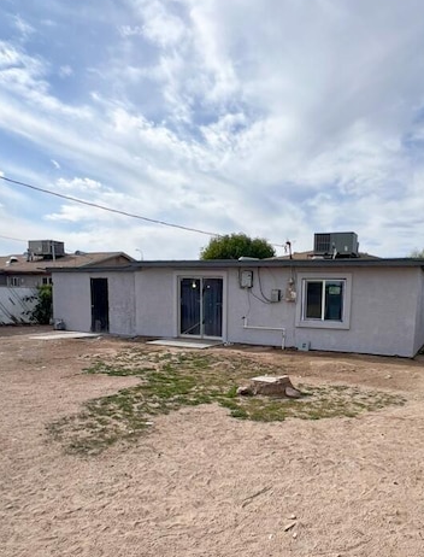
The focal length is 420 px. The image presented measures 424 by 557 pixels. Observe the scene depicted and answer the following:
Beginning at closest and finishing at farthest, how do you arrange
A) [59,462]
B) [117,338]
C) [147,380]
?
[59,462]
[147,380]
[117,338]

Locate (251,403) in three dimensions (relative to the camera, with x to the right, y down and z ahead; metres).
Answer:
(0.57, 1.80, 5.78)

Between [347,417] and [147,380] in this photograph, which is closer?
[347,417]

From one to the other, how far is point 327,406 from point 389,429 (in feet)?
3.93

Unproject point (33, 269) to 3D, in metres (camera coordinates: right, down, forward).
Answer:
(-10.96, -0.22, 29.30)

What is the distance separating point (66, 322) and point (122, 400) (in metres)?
11.0

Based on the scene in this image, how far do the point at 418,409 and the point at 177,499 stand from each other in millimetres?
3832

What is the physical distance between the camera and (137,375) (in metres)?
7.85

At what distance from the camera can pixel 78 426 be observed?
15.8 ft

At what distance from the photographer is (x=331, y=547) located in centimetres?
229

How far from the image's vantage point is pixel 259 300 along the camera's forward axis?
11633 mm

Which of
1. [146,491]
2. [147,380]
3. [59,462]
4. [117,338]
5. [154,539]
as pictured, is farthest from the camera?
[117,338]

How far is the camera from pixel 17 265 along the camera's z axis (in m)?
31.5

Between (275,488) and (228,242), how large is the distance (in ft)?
96.9

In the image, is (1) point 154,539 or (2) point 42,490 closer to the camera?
(1) point 154,539

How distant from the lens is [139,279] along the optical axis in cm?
1397

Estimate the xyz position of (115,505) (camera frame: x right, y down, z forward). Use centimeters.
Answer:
(-68, 164, 296)

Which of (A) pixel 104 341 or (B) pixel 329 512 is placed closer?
(B) pixel 329 512

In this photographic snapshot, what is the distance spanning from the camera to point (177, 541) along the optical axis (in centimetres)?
247

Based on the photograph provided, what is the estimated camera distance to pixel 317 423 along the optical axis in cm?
475

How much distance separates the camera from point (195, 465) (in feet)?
11.8

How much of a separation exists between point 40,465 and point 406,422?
13.0 feet

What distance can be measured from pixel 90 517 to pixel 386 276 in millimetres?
8786
